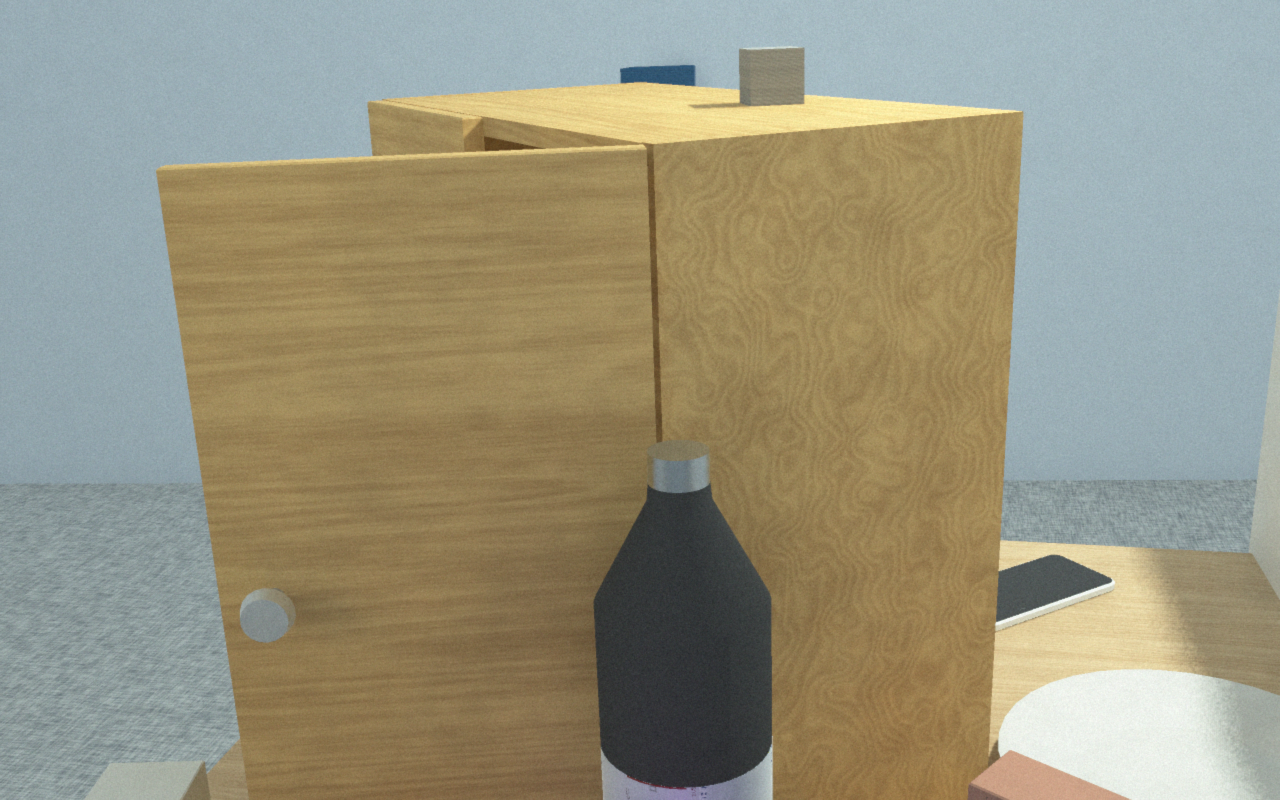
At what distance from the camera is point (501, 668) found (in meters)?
0.682

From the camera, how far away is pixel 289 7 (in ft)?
11.293

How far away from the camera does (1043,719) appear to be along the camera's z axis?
0.903 metres

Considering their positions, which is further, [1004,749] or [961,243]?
[1004,749]

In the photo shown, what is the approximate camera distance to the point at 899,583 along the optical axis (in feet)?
2.499

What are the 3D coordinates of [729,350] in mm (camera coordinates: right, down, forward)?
(47, -26, 664)

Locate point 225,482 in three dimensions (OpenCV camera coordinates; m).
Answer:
(-0.211, 0.042, 0.640)

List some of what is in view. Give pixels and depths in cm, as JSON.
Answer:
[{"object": "block", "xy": [771, 76], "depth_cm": 81.7}]

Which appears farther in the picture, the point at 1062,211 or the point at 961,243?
the point at 1062,211

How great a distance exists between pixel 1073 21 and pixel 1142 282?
0.737 meters

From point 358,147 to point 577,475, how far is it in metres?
3.081

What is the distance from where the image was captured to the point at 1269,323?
3.482 metres

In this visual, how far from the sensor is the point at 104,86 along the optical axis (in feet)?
11.644

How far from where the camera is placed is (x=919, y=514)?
755 millimetres

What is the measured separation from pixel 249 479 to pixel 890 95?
3003mm

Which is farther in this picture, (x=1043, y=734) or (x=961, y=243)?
(x=1043, y=734)

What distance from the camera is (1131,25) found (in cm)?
328.0

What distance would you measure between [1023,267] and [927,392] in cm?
292.3
